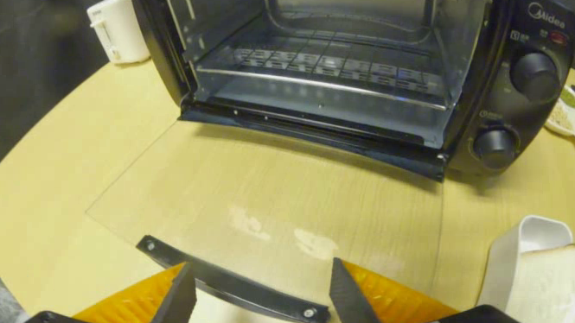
(1) In terms of depth, which comes first from the camera: the surface at [187, 141] or the surface at [73, 86]?
(A) the surface at [73, 86] (B) the surface at [187, 141]
Solution: (B) the surface at [187, 141]
(2) I wonder if the white box @ [118, 28] is further away from the camera than the light wooden counter @ [54, 180].
(A) No (B) Yes
Solution: (B) Yes
(3) Straight-line distance, the light wooden counter @ [54, 180] to the white box @ [118, 28]?
(A) 19 centimeters (B) 32 centimeters (C) 55 centimeters
Solution: (B) 32 centimeters
(4) Quick check: how far is the surface at [425, 275] from the surface at [73, 86]?
(A) 164 centimeters (B) 88 centimeters (C) 306 centimeters (D) 570 centimeters
Solution: (B) 88 centimeters
(5) Not the pixel distance, the real one: how far is the surface at [209, 256] from the surface at [207, 203]?
(A) 3 centimeters (B) 6 centimeters
Solution: (B) 6 centimeters
